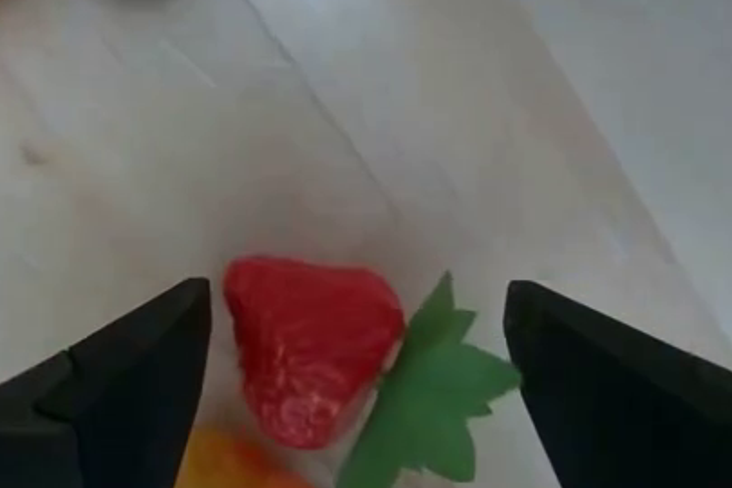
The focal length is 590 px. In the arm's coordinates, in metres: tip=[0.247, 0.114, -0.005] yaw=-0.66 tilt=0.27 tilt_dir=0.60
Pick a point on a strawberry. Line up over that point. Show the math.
Strawberry: at (308, 346)
Spot straight below the gripper: (361, 303)
Gap right in the picture: about -0.011 m
Gap up in the picture: about -0.005 m
Picture right, in the arm's axes = (cos(yaw), sin(yaw)) = (cos(-0.66), sin(-0.66)) = (0.790, -0.613)
Picture up, in the arm's axes = (-sin(yaw), cos(yaw)) = (0.613, 0.790)
Move = gap right * picture right + gap up * picture up = -0.011 * (0.790, -0.613) + (-0.005) * (0.613, 0.790) = (-0.012, 0.003) m
New position = tip + move = (0.247, 0.114) + (-0.012, 0.003) = (0.235, 0.117) m
Distance to move = sqrt((-0.012)^2 + 0.003^2) = 0.012 m
Lined up to begin with (within 0.02 m)? 0.012 < 0.02, so yes
